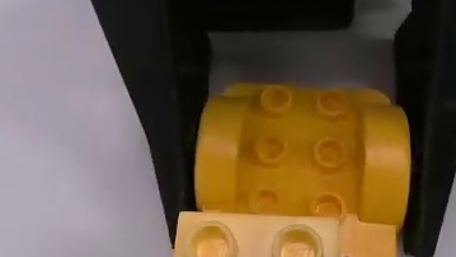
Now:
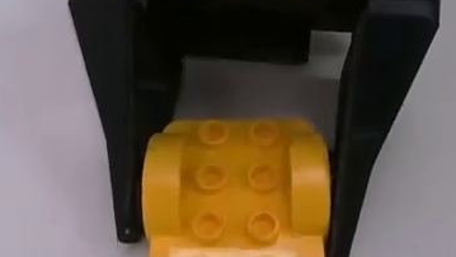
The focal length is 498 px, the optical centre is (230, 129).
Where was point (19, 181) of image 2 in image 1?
[21, 177]
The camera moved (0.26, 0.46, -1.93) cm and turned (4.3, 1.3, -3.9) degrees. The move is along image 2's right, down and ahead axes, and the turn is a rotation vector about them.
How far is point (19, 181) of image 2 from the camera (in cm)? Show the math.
Match in image 1: (21, 177)
Lens distortion: small
Without the rotation = (21, 177) rotated by (-4.3, -1.3, 3.9) degrees = (1, 201)
Disparity in y = 201 − 181 = 20 px
Pixels from centre = 201 − 129 = 72 px
Depth = (focal length × move down − pixels from centre × move ahead) / disparity = (498 × 0.46 − 72 × (-1.93)) / 20 = (229.08 − (-138.96)) / 20 = 368.04 / 20 = 18.4 cm
